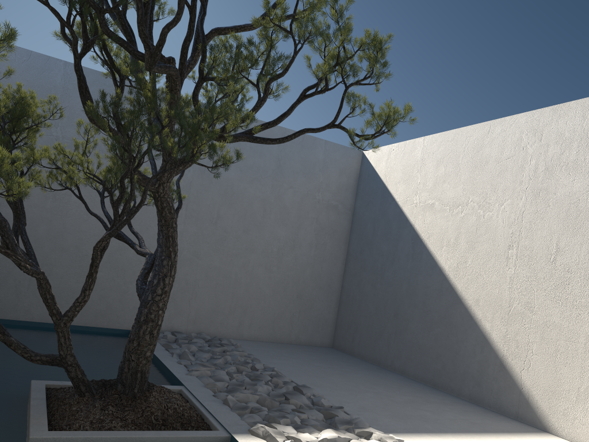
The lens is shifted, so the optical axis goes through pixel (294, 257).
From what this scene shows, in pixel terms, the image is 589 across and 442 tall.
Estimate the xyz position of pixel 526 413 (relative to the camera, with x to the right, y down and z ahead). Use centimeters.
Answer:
(194, 130, 426)

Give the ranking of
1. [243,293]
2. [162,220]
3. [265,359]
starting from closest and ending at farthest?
[162,220] < [265,359] < [243,293]

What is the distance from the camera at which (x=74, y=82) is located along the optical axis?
17.7 feet

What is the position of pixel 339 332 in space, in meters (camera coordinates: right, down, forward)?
(0.61, 1.02, 6.91)

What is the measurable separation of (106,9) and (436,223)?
422 centimetres

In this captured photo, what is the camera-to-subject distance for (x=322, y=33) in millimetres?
2201

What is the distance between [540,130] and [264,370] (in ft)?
10.8

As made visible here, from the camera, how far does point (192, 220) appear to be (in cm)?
604

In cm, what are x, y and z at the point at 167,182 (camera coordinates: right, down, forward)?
(-74, -44, 298)

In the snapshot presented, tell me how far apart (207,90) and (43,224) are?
277cm

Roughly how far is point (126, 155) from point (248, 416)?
1.71m

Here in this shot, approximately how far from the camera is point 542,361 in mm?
4203

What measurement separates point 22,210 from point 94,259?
0.70 metres

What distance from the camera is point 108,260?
5.64 metres

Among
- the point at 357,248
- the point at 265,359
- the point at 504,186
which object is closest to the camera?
the point at 504,186

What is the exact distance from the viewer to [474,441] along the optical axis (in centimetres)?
347

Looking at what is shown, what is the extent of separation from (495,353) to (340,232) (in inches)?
115

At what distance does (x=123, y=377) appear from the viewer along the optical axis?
9.47 ft

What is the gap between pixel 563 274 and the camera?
13.6 ft

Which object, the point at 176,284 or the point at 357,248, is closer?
the point at 176,284

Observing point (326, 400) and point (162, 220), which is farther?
point (326, 400)

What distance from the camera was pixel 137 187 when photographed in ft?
10.9
